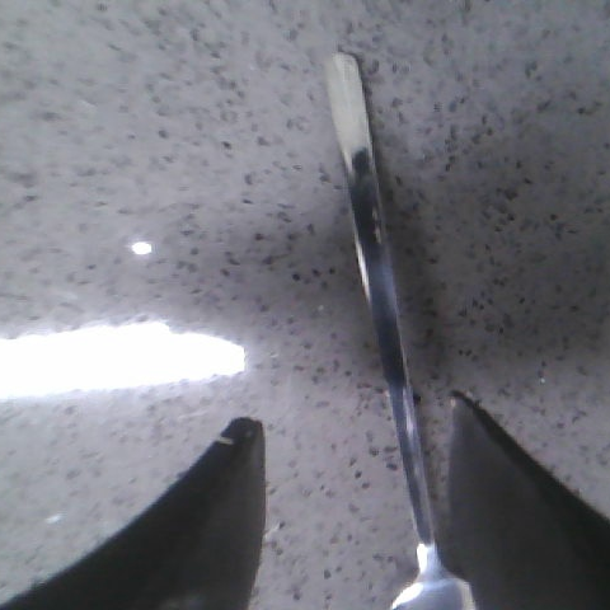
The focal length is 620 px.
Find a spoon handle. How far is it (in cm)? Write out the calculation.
Pixel: (345, 85)
Opposite edges: (339, 53), (420, 542)
Apparent size = sqrt((420 - 339)^2 + (542 - 53)^2) = 496 px
Physical size ≈ 13.6 cm
Depth = focal length * physical size / apparent size = 620 * 13.6 / 496 = 17.0 cm
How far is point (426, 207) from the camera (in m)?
0.17
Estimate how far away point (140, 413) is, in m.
0.17
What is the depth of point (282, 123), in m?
0.16
